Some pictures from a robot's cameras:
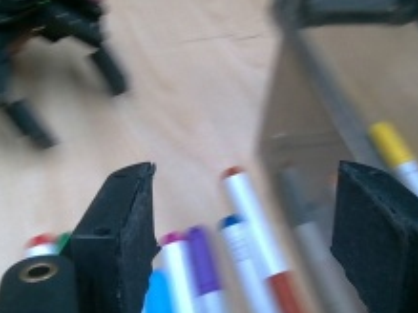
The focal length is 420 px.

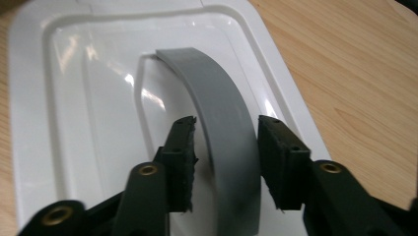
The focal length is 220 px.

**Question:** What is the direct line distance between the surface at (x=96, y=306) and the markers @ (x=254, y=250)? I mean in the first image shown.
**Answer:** 20.7 centimeters

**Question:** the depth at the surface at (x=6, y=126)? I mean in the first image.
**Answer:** 31.7 centimeters

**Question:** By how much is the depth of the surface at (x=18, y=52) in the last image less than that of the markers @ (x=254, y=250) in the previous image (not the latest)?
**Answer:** 14.2 centimeters

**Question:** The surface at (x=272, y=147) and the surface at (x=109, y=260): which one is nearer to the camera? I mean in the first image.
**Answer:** the surface at (x=109, y=260)

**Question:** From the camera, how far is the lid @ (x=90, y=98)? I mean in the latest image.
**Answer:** 12.8 centimeters

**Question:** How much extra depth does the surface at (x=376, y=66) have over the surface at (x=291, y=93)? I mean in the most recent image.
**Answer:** 3.9 centimeters

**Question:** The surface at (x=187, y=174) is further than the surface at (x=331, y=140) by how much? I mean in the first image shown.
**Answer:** 9.6 centimeters

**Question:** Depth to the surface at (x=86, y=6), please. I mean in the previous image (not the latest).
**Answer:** 32.9 centimeters

